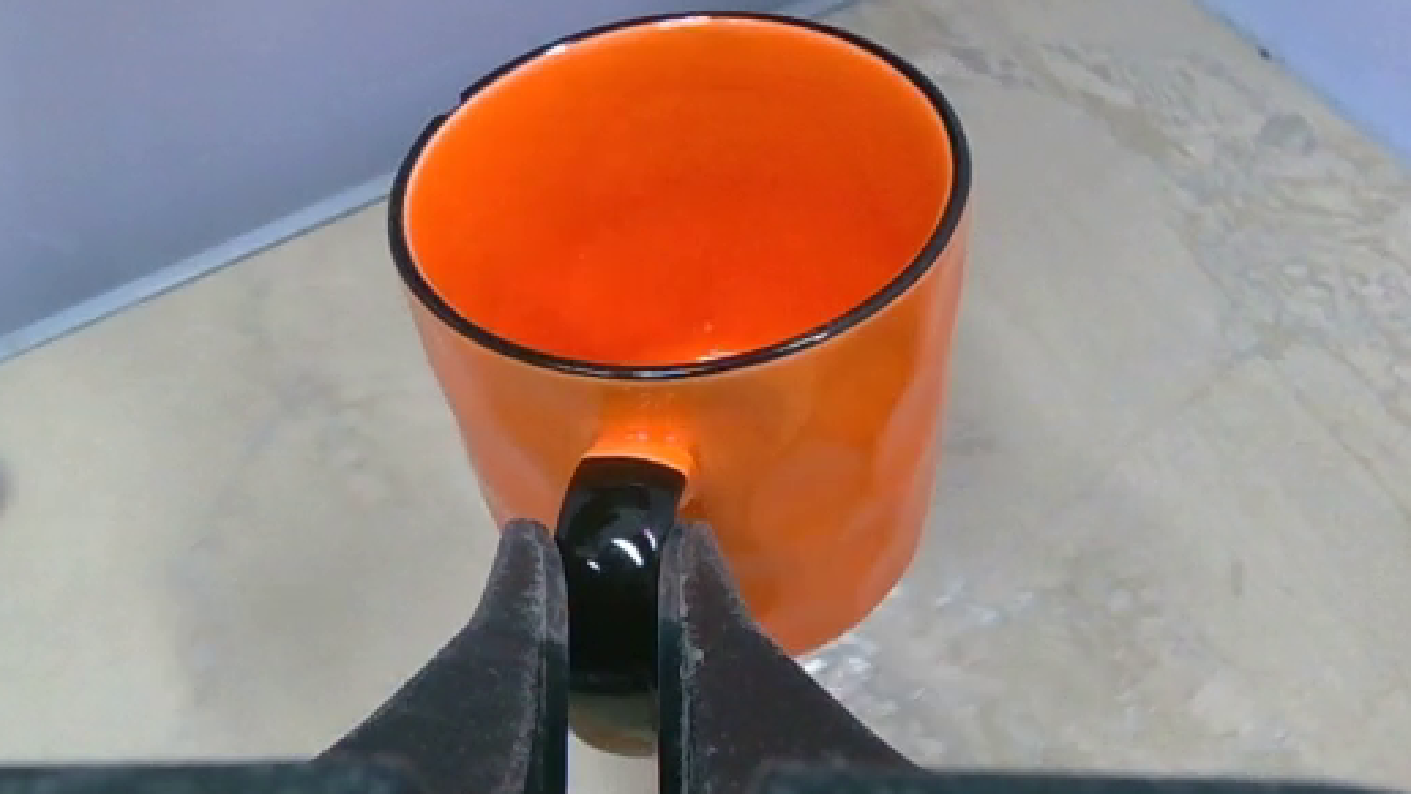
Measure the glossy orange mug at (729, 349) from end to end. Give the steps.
Actual size ≈ 11.2 cm
Opposite edges: (620, 23), (826, 639)
Size in the image = √((826 - 620)² + (639 - 23)²) = 650 px
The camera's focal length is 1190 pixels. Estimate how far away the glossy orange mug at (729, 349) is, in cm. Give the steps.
Distance from the camera = focal length · actual size / size in the image = 1190 · 11.2 / 650 = 20.5 cm
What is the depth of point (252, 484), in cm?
38.8
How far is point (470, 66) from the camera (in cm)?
49.7
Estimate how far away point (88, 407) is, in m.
0.40
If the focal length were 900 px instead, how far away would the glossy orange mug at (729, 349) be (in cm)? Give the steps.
Distance from the camera = focal length · actual size / size in the image = 900 · 11.2 / 650 = 15.5 cm
